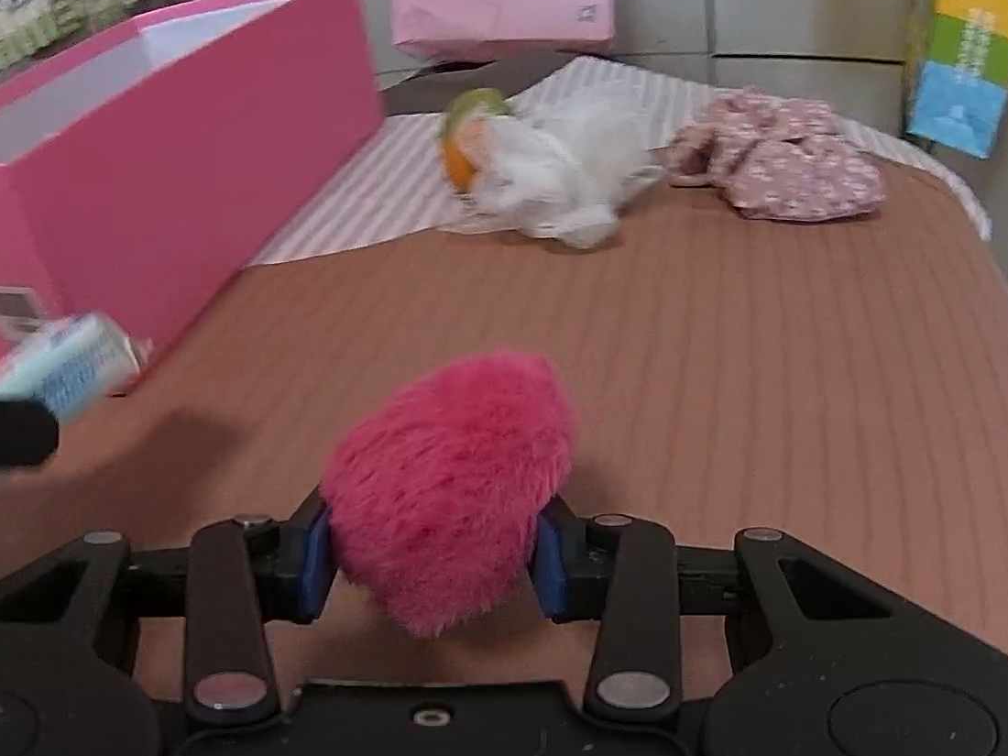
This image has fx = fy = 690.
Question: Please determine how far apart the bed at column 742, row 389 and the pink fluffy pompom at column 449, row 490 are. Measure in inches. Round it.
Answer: I'd say 5 inches.

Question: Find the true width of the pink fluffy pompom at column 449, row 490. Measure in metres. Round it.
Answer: I'd say 0.05 metres.

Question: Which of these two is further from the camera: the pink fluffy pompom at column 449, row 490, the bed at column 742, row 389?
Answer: The bed is the more distant one.

